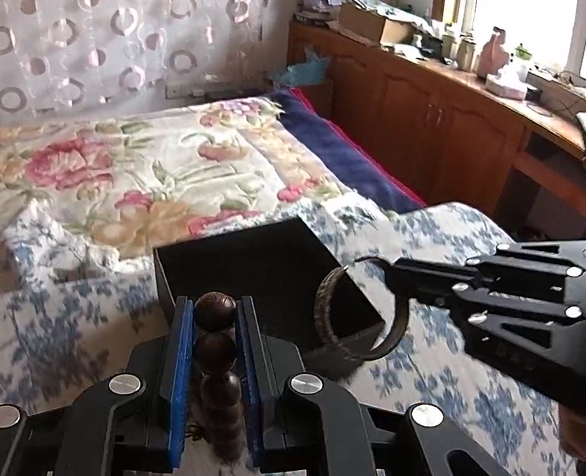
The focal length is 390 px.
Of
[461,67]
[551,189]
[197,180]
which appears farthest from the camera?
[461,67]

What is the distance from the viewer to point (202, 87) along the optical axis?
2.020 m

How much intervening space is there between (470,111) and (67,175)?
1388 millimetres

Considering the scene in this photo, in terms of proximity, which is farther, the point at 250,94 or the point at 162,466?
the point at 250,94

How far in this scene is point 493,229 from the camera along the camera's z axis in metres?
0.474

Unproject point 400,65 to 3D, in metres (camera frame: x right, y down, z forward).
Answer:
(0.495, -0.730, 1.553)

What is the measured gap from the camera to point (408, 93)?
1.568 meters

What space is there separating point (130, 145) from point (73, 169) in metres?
0.205

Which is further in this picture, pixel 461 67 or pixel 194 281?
pixel 461 67

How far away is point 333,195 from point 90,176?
25.45 inches

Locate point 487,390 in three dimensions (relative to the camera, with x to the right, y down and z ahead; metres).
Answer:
(0.170, 0.128, 0.287)

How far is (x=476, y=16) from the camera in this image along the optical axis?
167.5 cm

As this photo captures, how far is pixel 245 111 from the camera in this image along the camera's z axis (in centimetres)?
138.1

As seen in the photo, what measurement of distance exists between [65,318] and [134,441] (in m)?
0.269

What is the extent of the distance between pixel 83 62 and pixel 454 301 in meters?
2.024

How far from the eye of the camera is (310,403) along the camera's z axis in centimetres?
7.1

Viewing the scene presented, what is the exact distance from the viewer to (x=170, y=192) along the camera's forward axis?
3.045 feet

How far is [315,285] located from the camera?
32.4 cm

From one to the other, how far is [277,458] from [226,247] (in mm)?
253

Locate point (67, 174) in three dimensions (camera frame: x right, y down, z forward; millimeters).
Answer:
(-610, -171, 933)

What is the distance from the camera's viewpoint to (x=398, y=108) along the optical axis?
1633 millimetres

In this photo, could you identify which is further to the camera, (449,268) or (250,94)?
(250,94)

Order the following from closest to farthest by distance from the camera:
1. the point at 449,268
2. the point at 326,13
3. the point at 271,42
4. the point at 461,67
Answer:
the point at 449,268, the point at 461,67, the point at 326,13, the point at 271,42
